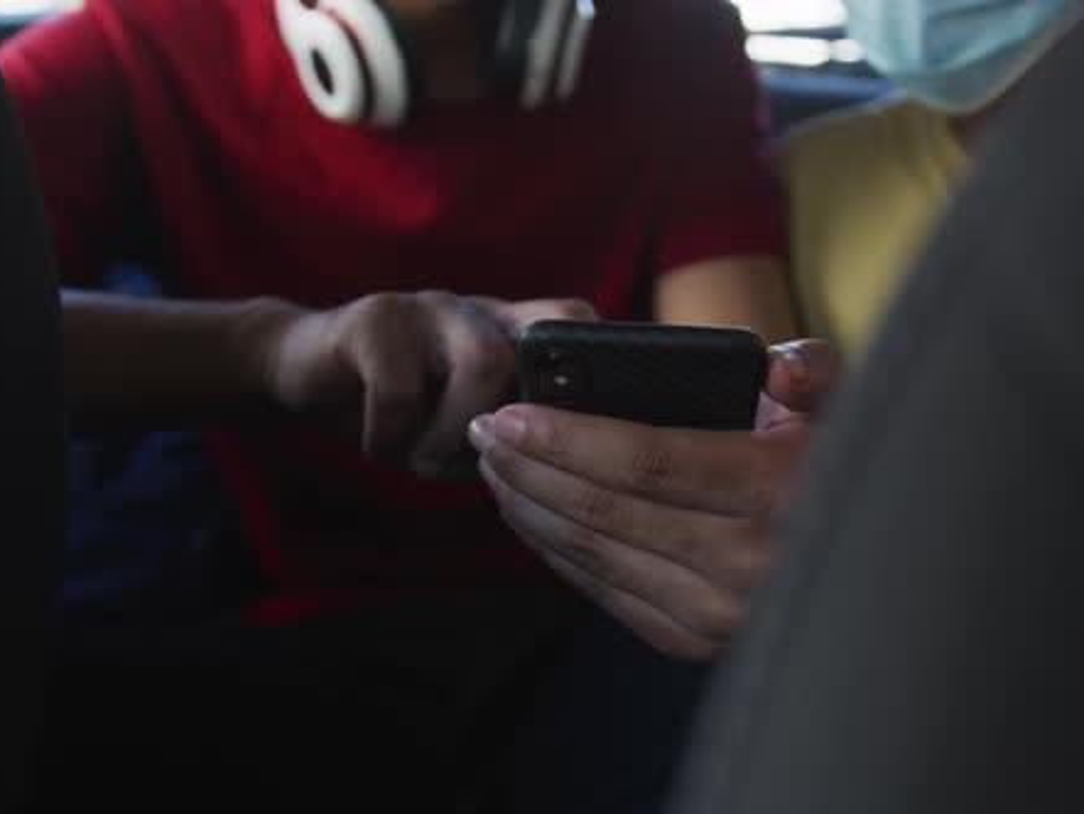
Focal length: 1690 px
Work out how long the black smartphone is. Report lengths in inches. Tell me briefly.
Best guess, 5.3 inches.
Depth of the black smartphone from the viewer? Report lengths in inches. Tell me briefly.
36.6 inches or so.
